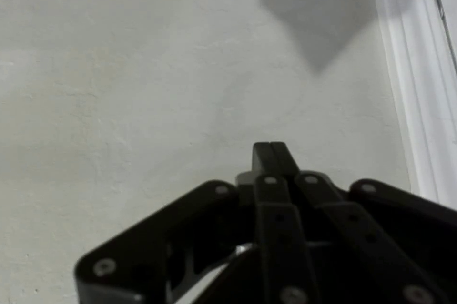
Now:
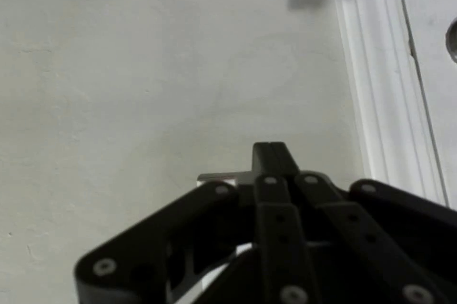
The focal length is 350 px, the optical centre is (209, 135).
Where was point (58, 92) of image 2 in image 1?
[100, 138]
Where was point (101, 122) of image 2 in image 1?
[142, 174]
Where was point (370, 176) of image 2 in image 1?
hidden
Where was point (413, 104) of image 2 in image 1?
out of view
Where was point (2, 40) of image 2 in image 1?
[47, 81]
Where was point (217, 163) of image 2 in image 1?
hidden
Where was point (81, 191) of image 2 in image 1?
hidden
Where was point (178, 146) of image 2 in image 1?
hidden
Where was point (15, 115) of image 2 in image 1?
[53, 160]
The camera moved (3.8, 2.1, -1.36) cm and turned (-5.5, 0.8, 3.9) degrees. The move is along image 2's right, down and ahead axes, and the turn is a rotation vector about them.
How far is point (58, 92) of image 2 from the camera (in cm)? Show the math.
Same point in image 1: (100, 138)
Lens distortion: small
With the camera's turn undone = (100, 138) rotated by (5.5, -0.8, -3.9) degrees = (94, 112)
Shift in x = 94 - 58 = 36 px
Pixels from centre = 94 - 209 = -115 px
Depth = (focal length × move right - pixels from centre × move ahead) / shift = (350 × 3.8 - (-115) × (-1.36)) / 36 = (1330 - 156.4) / 36 = 1173.6 / 36 = 32.6 cm
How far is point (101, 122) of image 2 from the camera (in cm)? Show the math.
Same point in image 1: (142, 174)
Lens distortion: small
With the camera's turn undone = (142, 174) rotated by (5.5, -0.8, -3.9) degrees = (139, 145)
Shift in x = 139 - 101 = 38 px
Pixels from centre = 139 - 209 = -70 px
Depth = (focal length × move right - pixels from centre × move ahead) / shift = (350 × 3.8 - (-70) × (-1.36)) / 38 = (1330 - 95.2) / 38 = 1234.8 / 38 = 32.5 cm
